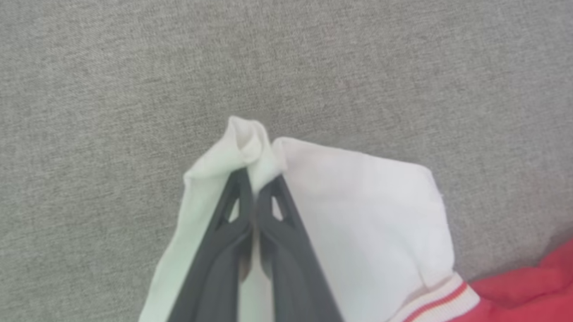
Is it the point at column 471, row 43 or the point at column 410, row 302 that's closer to the camera? The point at column 410, row 302
What's the distance to the point at column 39, row 70 from the camera position? ~15.4 cm
Checking: how far is the point at column 101, row 183 from my camera right now? ~15.3 cm
